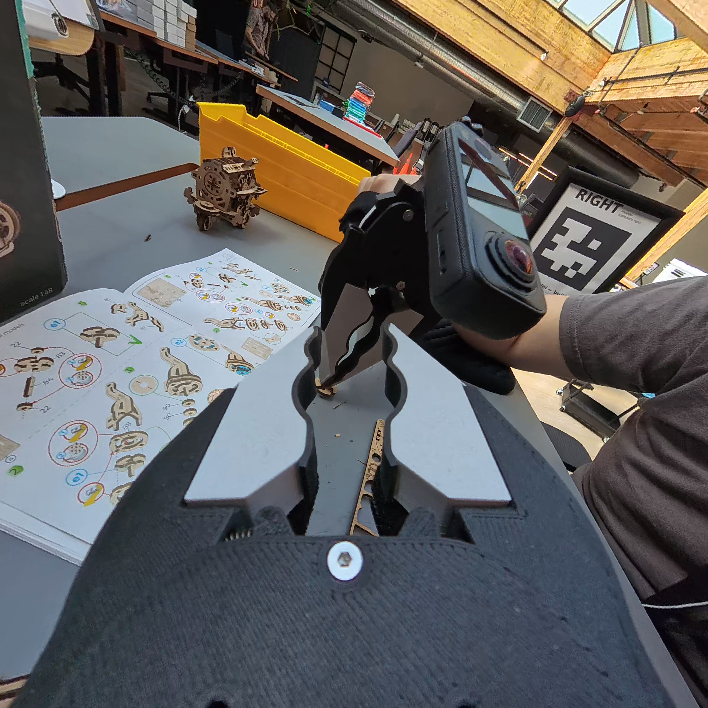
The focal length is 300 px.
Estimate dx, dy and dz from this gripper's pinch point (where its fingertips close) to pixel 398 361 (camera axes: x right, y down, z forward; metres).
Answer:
(0.016, 0.017, -0.047)

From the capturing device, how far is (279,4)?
4999mm

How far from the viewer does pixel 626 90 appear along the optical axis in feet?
15.551

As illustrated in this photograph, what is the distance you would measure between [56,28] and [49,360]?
263mm

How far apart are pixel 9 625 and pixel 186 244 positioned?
0.327 m

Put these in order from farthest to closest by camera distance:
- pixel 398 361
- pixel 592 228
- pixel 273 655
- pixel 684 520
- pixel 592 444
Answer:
pixel 592 444, pixel 592 228, pixel 684 520, pixel 398 361, pixel 273 655

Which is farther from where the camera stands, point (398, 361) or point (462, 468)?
point (398, 361)

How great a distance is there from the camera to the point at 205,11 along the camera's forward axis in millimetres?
4642

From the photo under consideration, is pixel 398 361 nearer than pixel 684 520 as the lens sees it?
Yes

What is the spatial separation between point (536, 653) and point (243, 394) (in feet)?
0.272

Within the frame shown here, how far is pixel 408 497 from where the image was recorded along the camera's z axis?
7.1cm

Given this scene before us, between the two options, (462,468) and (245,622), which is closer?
(245,622)

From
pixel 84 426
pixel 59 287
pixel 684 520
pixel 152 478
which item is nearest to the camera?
pixel 152 478

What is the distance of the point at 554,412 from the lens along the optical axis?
1995 millimetres

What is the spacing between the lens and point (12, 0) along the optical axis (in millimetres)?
131

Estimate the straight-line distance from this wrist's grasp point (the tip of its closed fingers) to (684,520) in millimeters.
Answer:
339

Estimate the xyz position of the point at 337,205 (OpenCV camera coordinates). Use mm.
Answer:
(-28, -249, 499)

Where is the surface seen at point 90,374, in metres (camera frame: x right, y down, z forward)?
(-0.157, 0.012, 0.177)

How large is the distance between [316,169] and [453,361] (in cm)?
36.2

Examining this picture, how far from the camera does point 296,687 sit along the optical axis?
38 mm

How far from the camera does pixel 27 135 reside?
158 mm

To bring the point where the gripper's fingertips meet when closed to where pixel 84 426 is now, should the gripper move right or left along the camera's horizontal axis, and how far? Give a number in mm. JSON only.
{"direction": "left", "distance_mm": 144}

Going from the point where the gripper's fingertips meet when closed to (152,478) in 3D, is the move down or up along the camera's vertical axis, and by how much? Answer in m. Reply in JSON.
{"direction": "down", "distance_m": 0.043}

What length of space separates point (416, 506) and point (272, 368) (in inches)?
2.47

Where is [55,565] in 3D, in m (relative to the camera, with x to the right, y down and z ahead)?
(-0.126, 0.089, 0.125)

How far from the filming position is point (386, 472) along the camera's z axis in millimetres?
75

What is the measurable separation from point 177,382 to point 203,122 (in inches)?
17.30
